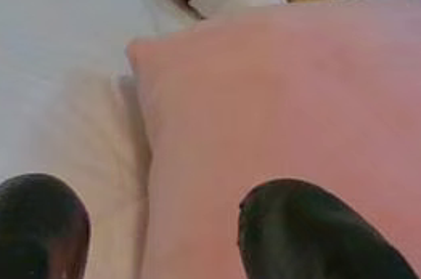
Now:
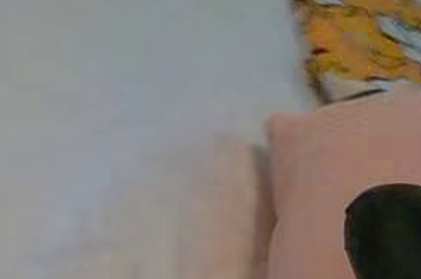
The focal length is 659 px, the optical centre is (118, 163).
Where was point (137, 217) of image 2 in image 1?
out of view
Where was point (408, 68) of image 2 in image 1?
out of view
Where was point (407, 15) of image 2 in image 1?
out of view
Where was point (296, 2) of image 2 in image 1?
out of view
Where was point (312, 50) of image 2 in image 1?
out of view
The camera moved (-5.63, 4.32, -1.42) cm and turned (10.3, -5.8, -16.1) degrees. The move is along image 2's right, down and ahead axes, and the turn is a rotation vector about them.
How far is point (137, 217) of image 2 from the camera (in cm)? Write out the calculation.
Same point in image 1: out of view, so can't triangulate
Depth by eye ≈ 35.6 cm
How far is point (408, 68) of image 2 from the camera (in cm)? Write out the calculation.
Same point in image 1: out of view, so can't triangulate
Depth by eye ≈ 78.9 cm
